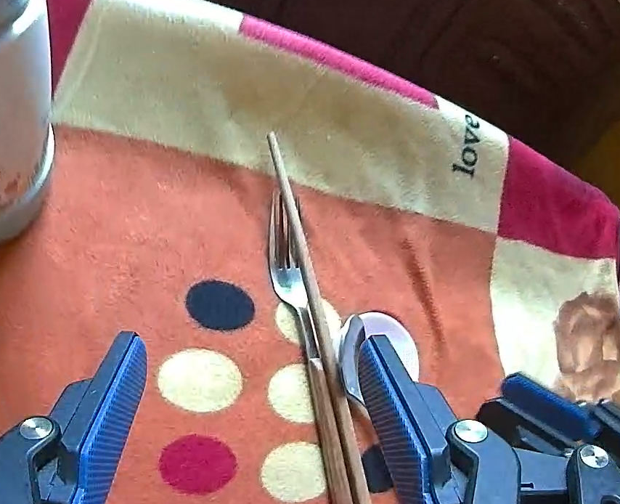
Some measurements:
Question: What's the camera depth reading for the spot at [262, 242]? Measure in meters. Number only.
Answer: 0.253

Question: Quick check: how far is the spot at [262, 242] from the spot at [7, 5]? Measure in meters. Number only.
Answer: 0.181

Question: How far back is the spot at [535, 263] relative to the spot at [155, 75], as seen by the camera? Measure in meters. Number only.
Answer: 0.136

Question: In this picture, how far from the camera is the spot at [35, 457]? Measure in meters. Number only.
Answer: 0.064

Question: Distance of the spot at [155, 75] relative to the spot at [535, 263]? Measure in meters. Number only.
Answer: 0.344

